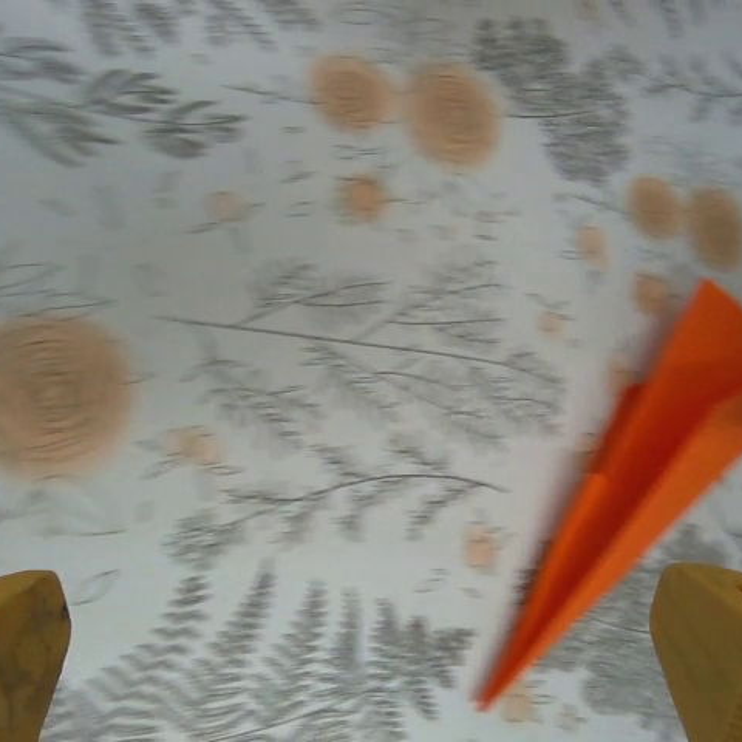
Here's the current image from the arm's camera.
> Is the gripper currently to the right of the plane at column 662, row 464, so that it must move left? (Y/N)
N
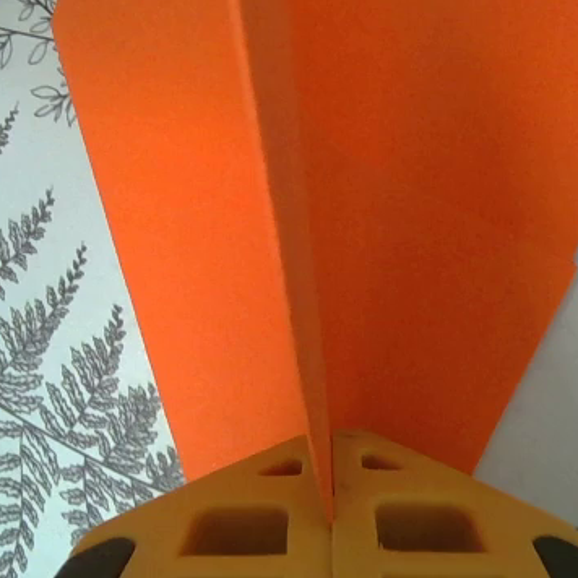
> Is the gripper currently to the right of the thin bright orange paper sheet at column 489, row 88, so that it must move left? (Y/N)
N
